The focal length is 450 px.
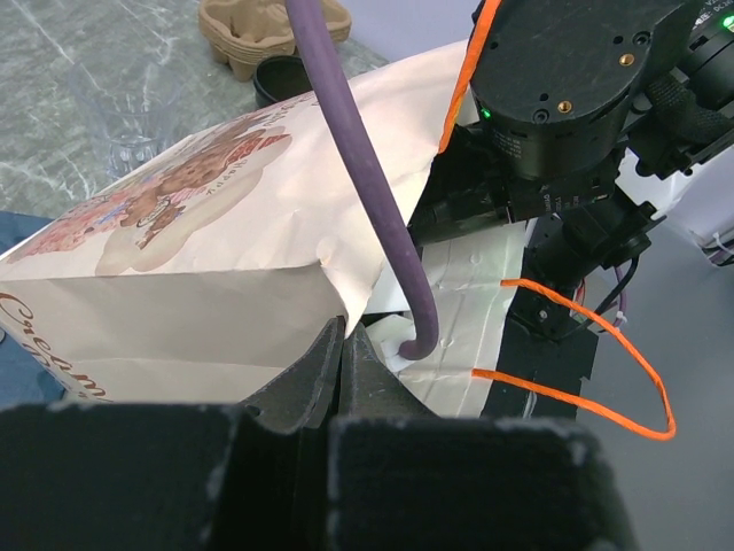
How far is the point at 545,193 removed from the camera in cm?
21.0

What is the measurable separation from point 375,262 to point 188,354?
0.306 ft

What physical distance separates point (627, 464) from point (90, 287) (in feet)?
1.571

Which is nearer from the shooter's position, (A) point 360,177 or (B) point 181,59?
(A) point 360,177

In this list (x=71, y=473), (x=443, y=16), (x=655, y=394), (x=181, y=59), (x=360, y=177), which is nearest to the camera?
(x=71, y=473)

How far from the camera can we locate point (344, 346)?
12.0 cm

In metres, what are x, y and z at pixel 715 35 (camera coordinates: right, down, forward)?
(0.146, -0.102, 0.186)

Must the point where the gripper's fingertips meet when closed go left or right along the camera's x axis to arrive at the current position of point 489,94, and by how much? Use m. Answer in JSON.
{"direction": "right", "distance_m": 0.047}

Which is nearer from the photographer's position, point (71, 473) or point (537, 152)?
point (71, 473)

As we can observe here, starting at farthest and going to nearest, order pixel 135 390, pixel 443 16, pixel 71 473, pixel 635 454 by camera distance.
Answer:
pixel 443 16 → pixel 635 454 → pixel 135 390 → pixel 71 473

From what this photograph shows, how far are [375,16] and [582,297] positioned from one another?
543 millimetres

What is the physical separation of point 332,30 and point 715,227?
0.659 m

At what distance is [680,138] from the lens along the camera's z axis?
19.5 centimetres

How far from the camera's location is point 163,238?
17.9 centimetres

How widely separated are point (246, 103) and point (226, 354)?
1.494 ft

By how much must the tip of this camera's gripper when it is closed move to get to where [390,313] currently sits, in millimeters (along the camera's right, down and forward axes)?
(16, -4, 26)

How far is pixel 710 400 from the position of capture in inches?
20.42

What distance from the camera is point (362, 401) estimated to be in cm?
8.3

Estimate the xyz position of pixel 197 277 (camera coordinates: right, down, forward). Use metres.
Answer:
(-0.059, 0.000, 0.157)

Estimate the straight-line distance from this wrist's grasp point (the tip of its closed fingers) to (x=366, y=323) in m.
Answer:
0.024

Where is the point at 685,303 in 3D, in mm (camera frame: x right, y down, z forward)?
(439, 35, 610)

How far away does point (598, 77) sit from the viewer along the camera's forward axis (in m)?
0.135

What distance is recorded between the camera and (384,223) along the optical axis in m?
0.113

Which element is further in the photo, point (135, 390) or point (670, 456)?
point (670, 456)

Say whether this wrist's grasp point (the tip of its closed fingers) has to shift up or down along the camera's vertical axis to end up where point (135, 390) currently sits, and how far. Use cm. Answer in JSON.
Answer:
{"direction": "down", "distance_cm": 3.7}

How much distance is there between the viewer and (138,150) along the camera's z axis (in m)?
0.454

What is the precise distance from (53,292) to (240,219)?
9.5cm
